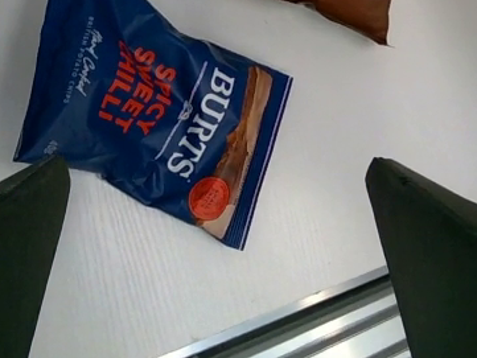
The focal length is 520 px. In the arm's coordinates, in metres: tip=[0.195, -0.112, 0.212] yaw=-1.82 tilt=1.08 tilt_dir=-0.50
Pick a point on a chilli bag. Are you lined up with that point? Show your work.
Chilli bag: at (152, 98)
Going straight down, the gripper lands at: (89, 179)
Error right in the image ≈ 0.030 m
Error up in the image ≈ 0.050 m
Image right, in the arm's axes = (cos(yaw), sin(yaw)) = (cos(-1.82), sin(-1.82)) = (-0.247, -0.969)
Image up, in the arm's axes = (-sin(yaw), cos(yaw)) = (0.969, -0.247)
Move = error right · image right + error up · image up = 0.030 · (-0.247, -0.969) + 0.050 · (0.969, -0.247) = (0.041, -0.041) m
Target = tip + move = (0.195, -0.112) + (0.041, -0.041) = (0.236, -0.153) m
Length of the move = √(0.041² + (-0.041)²) = 0.058 m
Lined up (within 0.02 m)? 0.058 ≥ 0.02, so no
